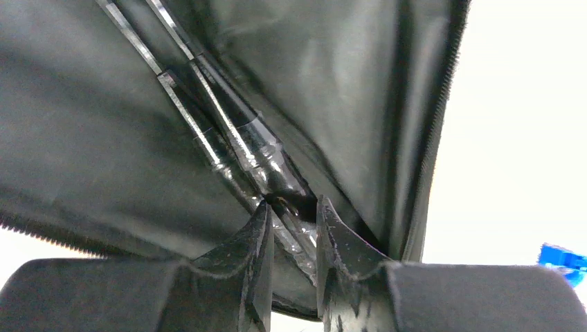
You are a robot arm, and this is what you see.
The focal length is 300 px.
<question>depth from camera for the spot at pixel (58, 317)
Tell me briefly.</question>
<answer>It's 0.030 metres away.</answer>
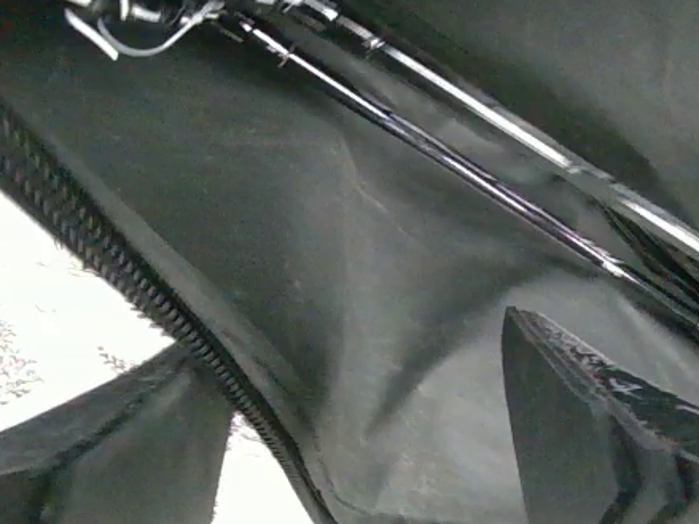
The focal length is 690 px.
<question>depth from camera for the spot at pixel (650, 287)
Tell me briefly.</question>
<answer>It's 0.262 metres away.</answer>
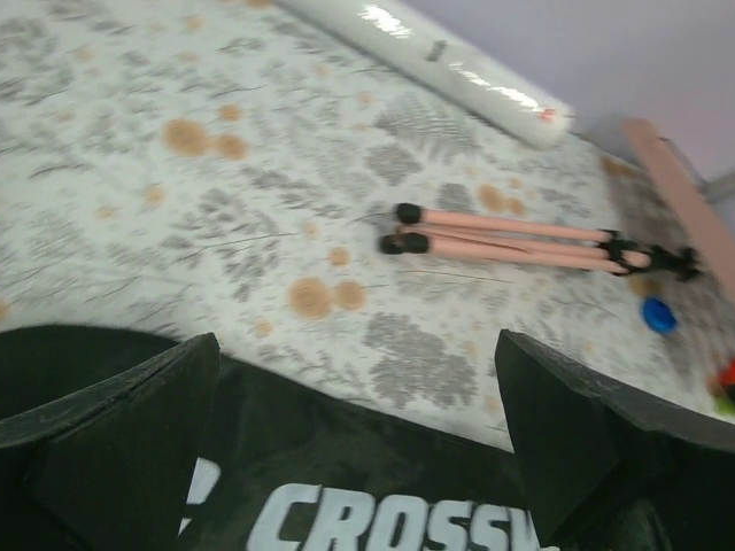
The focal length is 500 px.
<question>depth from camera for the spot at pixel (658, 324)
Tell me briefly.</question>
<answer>It's 0.671 metres away.</answer>
